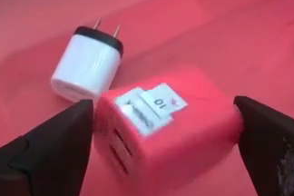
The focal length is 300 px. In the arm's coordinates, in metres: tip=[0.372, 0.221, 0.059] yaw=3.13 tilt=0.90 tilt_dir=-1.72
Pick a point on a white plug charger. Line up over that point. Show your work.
White plug charger: pixel (85, 64)
Spot straight below the gripper: (166, 111)
Offset right in the image ≈ -0.032 m
Offset up in the image ≈ 0.035 m
Image right, in the arm's axes = (cos(yaw), sin(yaw)) = (cos(3.13), sin(3.13)) = (-1.000, 0.012)
Image up, in the arm's axes = (-sin(yaw), cos(yaw)) = (-0.012, -1.000)
Move = offset right * image right + offset up * image up = -0.032 * (-1.000, 0.012) + 0.035 * (-0.012, -1.000) = (0.032, -0.035) m
New position = tip + move = (0.372, 0.221) + (0.032, -0.035) = (0.404, 0.186) m
Distance to move = sqrt(0.032^2 + (-0.035)^2) = 0.047 m
Already lined up (within 0.02 m)? 0.047 >= 0.02, so no
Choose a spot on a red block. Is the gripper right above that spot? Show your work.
Red block: pixel (164, 124)
Spot straight below the gripper: (166, 111)
Offset right in the image ≈ -0.006 m
Offset up in the image ≈ -0.012 m
Image right, in the arm's axes = (cos(yaw), sin(yaw)) = (cos(3.13), sin(3.13)) = (-1.000, 0.012)
Image up, in the arm's axes = (-sin(yaw), cos(yaw)) = (-0.012, -1.000)
Move = offset right * image right + offset up * image up = -0.006 * (-1.000, 0.012) + (-0.012) * (-0.012, -1.000) = (0.006, 0.012) m
New position = tip + move = (0.372, 0.221) + (0.006, 0.012) = (0.378, 0.233) m
Distance to move = sqrt(0.006^2 + 0.012^2) = 0.013 m
Lined up (within 0.02 m)? 0.013 < 0.02, so yes
